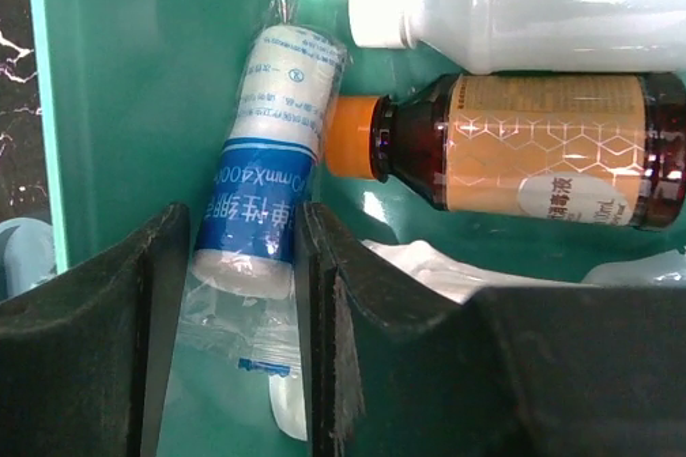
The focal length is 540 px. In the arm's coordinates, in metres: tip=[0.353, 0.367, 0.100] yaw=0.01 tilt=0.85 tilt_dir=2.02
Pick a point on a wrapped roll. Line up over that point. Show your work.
Wrapped roll: pixel (276, 131)
Spot straight below the gripper: (240, 209)
Gap right in the image ~ 0.007 m
Gap up in the image ~ 0.022 m
Image right, in the arm's axes = (cos(yaw), sin(yaw)) = (cos(0.01), sin(0.01)) = (1.000, 0.010)
Image up, in the arm's axes = (-sin(yaw), cos(yaw)) = (-0.010, 1.000)
Move = gap right * image right + gap up * image up = 0.007 * (1.000, 0.010) + 0.022 * (-0.010, 1.000) = (0.007, 0.022) m
Goal = tip + move = (0.353, 0.367) + (0.007, 0.022) = (0.360, 0.389) m
Length of the move = sqrt(0.007**2 + 0.022**2) = 0.023 m
Lined up to begin with (within 0.02 m)? 0.023 >= 0.02, so no
